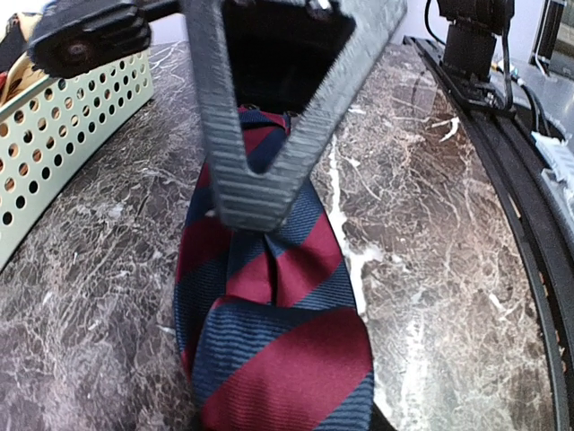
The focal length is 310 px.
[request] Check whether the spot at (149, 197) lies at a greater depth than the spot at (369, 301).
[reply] yes
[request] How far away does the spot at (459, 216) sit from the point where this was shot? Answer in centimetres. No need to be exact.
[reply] ~16 cm
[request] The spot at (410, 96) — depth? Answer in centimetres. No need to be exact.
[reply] ~27 cm
